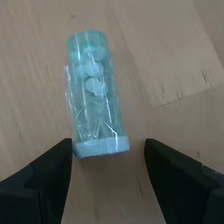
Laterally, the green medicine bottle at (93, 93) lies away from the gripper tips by 11 mm left.
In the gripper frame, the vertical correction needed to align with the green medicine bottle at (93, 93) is 28 mm up.
